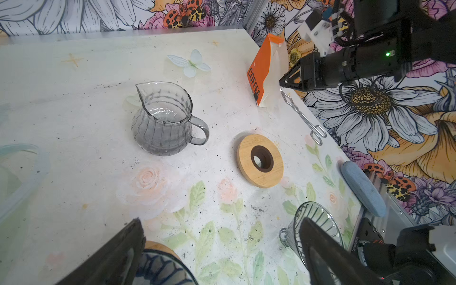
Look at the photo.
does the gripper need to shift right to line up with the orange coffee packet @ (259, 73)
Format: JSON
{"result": true}
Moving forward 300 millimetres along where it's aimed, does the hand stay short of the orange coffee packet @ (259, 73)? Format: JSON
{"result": true}
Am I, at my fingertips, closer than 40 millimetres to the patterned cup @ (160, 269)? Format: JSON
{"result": false}
